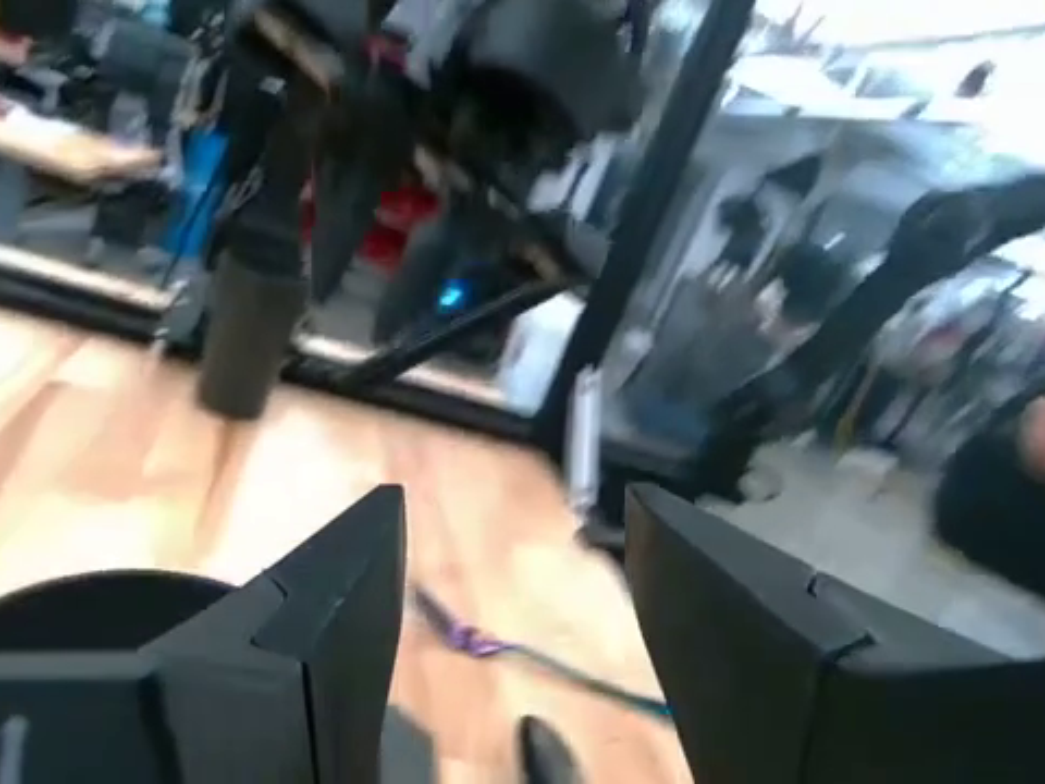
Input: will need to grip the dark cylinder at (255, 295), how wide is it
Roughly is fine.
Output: 64 mm
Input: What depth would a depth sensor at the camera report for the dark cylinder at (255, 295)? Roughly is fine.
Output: 573 mm
